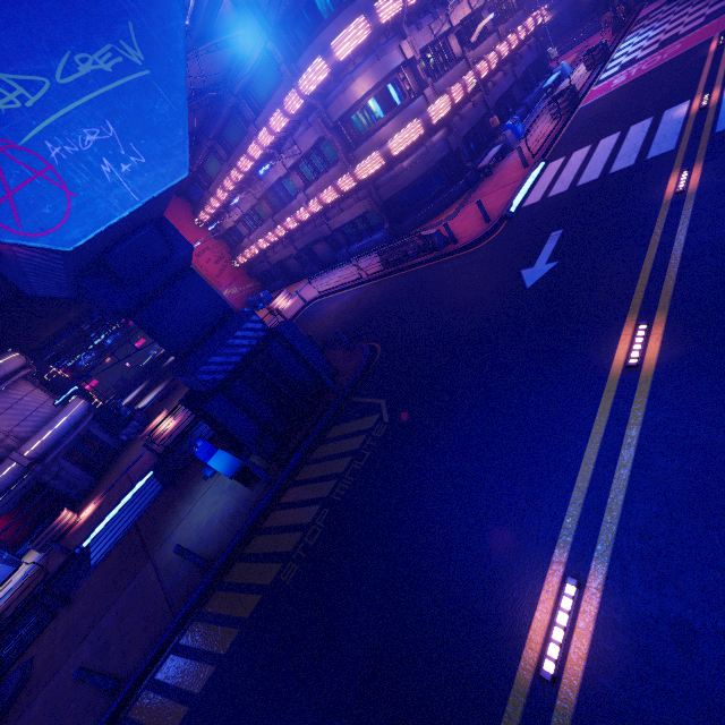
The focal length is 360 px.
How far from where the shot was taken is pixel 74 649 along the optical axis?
10.8m

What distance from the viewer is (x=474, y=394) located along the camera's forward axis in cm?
860

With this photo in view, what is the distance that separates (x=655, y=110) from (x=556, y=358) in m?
13.3

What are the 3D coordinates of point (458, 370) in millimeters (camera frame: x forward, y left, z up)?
(9633, -2544, -226)

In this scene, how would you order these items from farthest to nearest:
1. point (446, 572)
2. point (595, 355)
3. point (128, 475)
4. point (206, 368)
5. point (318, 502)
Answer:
point (128, 475) → point (206, 368) → point (318, 502) → point (595, 355) → point (446, 572)

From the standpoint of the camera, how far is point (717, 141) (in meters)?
10.0

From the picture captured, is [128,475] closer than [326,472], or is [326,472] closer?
[326,472]

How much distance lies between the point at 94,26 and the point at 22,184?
12.4ft

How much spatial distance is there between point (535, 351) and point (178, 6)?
1162 centimetres

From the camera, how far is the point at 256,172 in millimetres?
25734

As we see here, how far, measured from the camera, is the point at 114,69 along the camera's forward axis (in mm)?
7680

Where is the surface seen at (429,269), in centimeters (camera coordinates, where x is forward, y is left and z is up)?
(1614, -300, 416)

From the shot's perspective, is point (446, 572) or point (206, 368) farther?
point (206, 368)

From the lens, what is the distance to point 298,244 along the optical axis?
2862 centimetres

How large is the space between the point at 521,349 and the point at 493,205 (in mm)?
10566

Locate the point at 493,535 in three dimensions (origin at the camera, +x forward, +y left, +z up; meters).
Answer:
(5.94, -2.14, -2.83)

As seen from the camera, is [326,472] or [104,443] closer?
[326,472]

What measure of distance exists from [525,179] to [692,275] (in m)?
11.3

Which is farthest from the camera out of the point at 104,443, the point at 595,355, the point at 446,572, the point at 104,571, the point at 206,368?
the point at 104,443

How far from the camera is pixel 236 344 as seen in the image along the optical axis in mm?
12008

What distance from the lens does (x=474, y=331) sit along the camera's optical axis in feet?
34.5

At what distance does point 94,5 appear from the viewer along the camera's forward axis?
750 centimetres

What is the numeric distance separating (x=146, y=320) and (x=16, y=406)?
62.6 ft
